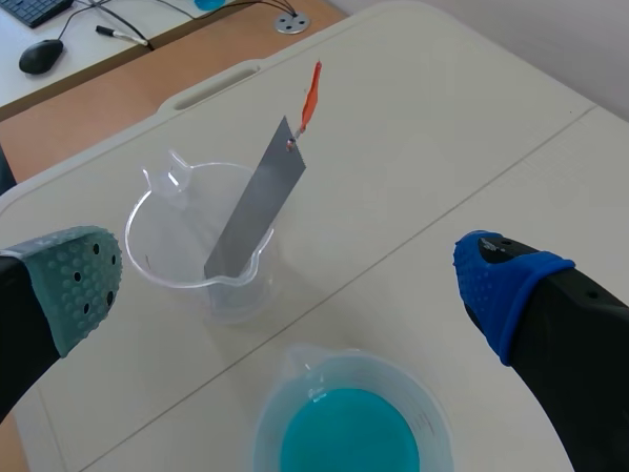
The point at (x=569, y=231) appears at a camera distance of 31.9 centimetres.
Of the point at (x=51, y=35) and the point at (x=397, y=18), the one in front from the camera's view is the point at (x=397, y=18).
The camera depth at the point at (x=585, y=37) is 48.5 centimetres.
Between the point at (x=344, y=456) and the point at (x=356, y=95), the one that comes first in depth is the point at (x=344, y=456).
From the look of it, the point at (x=347, y=46) is 45.5 centimetres from the camera.
